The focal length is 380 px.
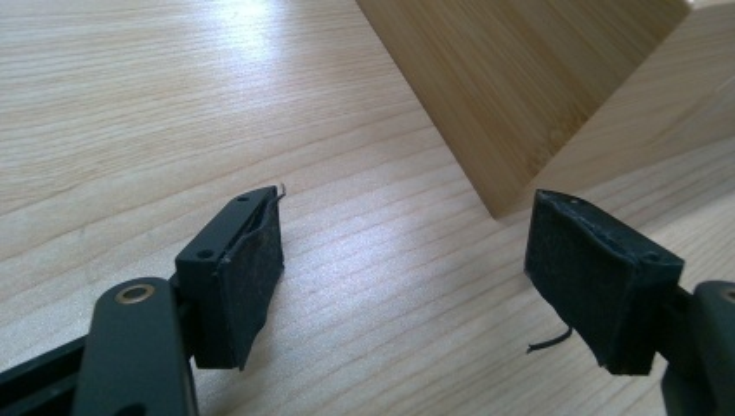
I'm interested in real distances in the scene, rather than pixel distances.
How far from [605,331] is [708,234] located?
10.2cm

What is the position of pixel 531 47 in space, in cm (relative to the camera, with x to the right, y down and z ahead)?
(4.2, -4.1, 9.5)

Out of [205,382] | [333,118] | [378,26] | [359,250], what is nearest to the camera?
[205,382]

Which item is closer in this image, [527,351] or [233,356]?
[233,356]

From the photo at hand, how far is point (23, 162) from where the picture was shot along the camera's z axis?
10.9 cm

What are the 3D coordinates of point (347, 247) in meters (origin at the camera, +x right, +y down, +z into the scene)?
(-0.006, 0.011, 0.112)

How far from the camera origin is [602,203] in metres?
0.135

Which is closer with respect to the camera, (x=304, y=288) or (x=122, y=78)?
(x=304, y=288)

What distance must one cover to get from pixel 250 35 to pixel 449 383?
5.67 inches

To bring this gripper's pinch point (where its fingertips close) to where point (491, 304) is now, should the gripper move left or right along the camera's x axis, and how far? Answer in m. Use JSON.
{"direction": "right", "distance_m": 0.026}

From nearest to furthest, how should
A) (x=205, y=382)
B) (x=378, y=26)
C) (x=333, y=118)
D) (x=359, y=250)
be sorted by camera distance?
1. (x=205, y=382)
2. (x=359, y=250)
3. (x=333, y=118)
4. (x=378, y=26)

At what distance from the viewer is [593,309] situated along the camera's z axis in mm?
73

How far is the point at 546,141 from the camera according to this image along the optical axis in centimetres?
9.8

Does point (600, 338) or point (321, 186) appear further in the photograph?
point (321, 186)

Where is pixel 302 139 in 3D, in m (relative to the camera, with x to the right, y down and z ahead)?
(-0.022, -0.024, 0.129)

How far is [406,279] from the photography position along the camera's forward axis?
4.30 inches

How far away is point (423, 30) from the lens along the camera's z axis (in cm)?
13.4

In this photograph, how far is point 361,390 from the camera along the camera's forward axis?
93 millimetres

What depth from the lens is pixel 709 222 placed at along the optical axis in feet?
0.452

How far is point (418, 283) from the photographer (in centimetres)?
10.9

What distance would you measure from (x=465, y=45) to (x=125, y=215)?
0.113 metres

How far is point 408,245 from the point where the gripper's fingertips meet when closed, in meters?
0.005

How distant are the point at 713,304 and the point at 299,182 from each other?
10.1 cm

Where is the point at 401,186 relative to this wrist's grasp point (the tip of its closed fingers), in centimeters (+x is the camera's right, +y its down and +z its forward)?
(0.2, -1.5, 1.2)

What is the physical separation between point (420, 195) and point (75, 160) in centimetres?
10.6

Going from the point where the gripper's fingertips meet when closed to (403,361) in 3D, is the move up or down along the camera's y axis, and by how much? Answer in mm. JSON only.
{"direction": "down", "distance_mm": 32}
